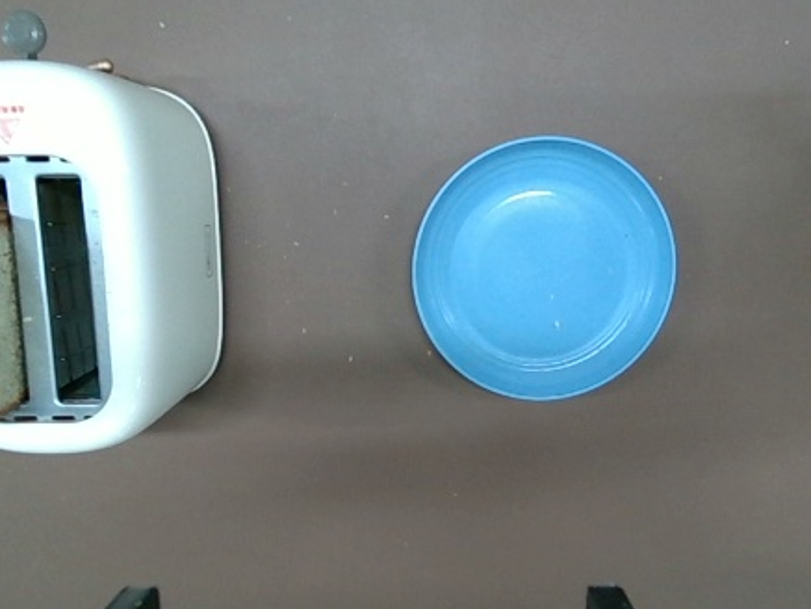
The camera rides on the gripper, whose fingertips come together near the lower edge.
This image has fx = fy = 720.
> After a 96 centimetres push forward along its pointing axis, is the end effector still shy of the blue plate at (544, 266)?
nope
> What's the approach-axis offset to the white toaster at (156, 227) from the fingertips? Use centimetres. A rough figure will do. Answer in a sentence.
The white toaster at (156, 227) lies ahead of the gripper tips, along the gripper axis, by 26 centimetres.
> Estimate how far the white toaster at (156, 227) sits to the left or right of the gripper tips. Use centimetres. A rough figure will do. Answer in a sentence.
With respect to the gripper tips, the lateral displacement of the white toaster at (156, 227) is 14 centimetres left.
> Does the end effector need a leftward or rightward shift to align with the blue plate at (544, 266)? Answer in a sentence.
For alignment with the blue plate at (544, 266), the direction of travel is right.
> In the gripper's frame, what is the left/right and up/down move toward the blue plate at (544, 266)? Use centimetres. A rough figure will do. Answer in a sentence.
To center the blue plate at (544, 266) on the tool axis, the gripper moves 10 centimetres right and 8 centimetres up.
